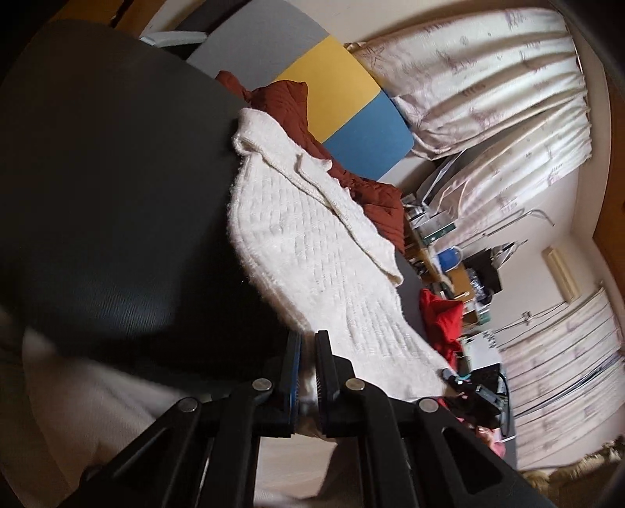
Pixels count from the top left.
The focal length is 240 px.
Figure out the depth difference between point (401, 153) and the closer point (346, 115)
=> 19.3 cm
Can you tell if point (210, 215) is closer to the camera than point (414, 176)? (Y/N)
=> Y
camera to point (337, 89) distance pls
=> 80.5 cm
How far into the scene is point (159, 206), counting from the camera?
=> 17.8 cm
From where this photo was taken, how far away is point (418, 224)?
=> 152.8 cm
